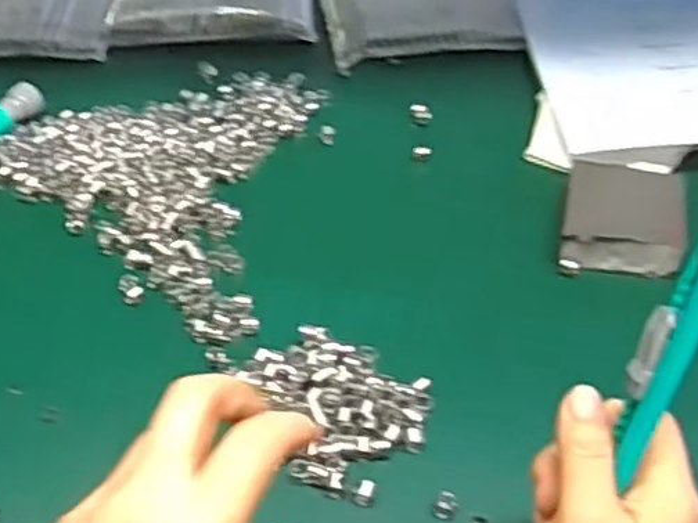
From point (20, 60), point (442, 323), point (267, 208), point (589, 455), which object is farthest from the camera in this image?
point (20, 60)

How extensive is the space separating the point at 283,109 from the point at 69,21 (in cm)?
23.9

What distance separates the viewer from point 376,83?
2.321 ft

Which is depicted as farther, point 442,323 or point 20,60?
point 20,60

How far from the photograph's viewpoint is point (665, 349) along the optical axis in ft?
1.04

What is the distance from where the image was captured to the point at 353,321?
0.51m

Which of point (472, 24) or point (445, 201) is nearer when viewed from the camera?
point (445, 201)

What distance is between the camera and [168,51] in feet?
2.43

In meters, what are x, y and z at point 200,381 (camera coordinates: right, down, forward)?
(-0.051, 0.041, 0.289)

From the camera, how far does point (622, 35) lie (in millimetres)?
795

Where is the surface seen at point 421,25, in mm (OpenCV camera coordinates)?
(60, -201, 743)

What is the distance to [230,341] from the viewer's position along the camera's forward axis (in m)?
0.49

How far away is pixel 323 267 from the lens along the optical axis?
1.789ft

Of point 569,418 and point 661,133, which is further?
point 661,133

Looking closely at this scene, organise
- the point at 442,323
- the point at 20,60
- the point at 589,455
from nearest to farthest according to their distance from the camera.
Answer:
the point at 589,455 → the point at 442,323 → the point at 20,60

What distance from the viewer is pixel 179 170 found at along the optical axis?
59.4 cm

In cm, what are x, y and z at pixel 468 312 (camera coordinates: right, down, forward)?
(7.0, 3.0, 51.5)

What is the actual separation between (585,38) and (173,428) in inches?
25.15

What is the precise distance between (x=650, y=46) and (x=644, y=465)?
0.54m

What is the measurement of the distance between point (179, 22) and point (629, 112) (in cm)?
38.8

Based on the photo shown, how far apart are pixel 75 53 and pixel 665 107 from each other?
0.48 meters

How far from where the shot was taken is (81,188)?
1.928 ft

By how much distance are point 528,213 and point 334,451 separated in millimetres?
235
